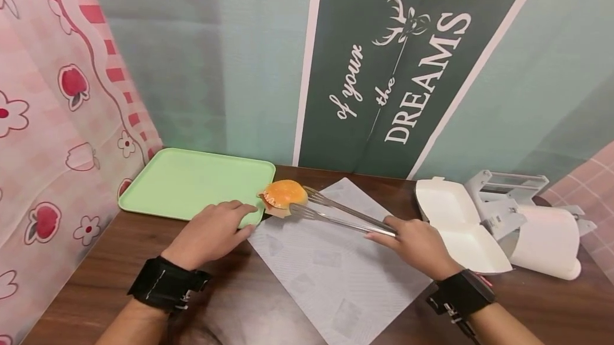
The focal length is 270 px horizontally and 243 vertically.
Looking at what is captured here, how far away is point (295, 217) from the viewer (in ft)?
1.918

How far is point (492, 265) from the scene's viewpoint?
542 mm

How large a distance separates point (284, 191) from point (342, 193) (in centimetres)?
17.8

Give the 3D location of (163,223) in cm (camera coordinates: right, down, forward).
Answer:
(-29.7, 11.8, 54.6)

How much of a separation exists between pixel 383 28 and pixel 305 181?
0.400m

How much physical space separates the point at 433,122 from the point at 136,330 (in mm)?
641

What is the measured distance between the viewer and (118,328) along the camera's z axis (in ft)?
1.009

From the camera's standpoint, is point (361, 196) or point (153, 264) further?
point (361, 196)

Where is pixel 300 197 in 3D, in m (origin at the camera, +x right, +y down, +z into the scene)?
(-0.013, 0.058, 0.552)

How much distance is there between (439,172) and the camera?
680 mm

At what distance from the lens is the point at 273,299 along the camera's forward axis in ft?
1.505

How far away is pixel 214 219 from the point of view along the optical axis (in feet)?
1.285

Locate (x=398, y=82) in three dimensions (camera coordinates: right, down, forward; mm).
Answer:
(178, -195, 538)

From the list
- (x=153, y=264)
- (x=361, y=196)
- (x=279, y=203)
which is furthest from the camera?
(x=361, y=196)

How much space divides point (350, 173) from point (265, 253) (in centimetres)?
32.3

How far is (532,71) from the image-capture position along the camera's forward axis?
0.513 meters

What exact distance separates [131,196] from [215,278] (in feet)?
0.900

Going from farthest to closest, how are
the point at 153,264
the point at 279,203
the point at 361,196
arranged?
the point at 361,196 → the point at 279,203 → the point at 153,264

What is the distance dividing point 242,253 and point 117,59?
46.8cm

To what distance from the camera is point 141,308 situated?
312 millimetres

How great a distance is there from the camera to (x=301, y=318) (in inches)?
17.32

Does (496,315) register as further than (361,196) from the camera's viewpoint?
No
